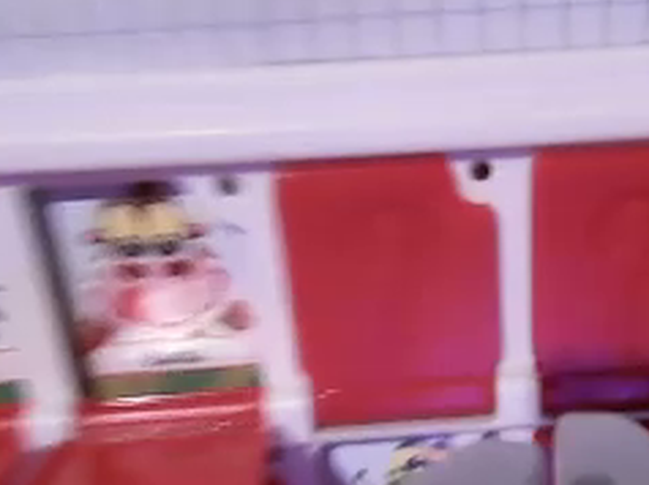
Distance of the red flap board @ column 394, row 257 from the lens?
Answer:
Roughly 11.9 cm
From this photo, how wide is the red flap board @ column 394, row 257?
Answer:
Roughly 2.6 cm
